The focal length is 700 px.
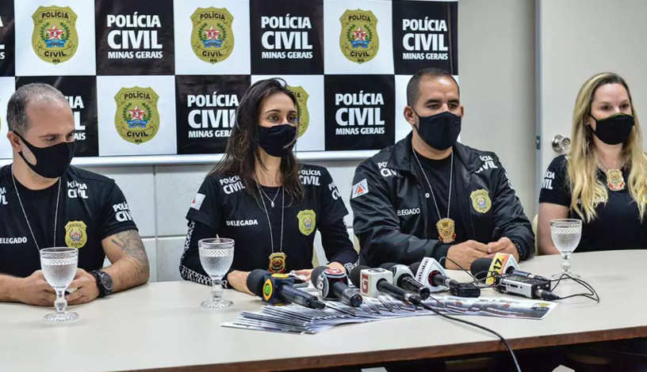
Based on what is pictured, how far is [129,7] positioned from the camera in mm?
3281

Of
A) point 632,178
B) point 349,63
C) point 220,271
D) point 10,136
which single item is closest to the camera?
point 220,271

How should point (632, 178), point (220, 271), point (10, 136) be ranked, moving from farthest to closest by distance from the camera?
point (632, 178), point (10, 136), point (220, 271)

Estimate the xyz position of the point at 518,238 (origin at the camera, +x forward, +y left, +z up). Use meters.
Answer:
(2.54, -0.71, -0.19)

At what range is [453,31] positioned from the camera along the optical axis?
3711 millimetres

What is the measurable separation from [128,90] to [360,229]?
138cm

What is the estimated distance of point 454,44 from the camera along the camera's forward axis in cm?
371

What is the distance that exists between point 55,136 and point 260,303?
1.00 m

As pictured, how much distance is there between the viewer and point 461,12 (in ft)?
12.6

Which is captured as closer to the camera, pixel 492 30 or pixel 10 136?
pixel 10 136

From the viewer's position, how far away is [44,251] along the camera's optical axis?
1.74 meters

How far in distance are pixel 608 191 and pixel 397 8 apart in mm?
1415

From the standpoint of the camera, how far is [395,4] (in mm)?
3623

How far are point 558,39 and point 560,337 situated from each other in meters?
2.66

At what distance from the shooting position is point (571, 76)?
3854 mm

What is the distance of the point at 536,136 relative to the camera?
3.92m

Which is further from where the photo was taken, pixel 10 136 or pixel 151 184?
pixel 151 184

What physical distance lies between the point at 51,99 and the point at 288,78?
1379 millimetres

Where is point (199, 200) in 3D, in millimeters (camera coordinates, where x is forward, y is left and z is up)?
(2539, 449, -53)

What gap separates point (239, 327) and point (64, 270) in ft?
1.56

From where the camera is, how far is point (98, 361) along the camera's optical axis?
1391 millimetres

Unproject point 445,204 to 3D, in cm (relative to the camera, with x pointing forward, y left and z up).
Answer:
(286, -50, -8)
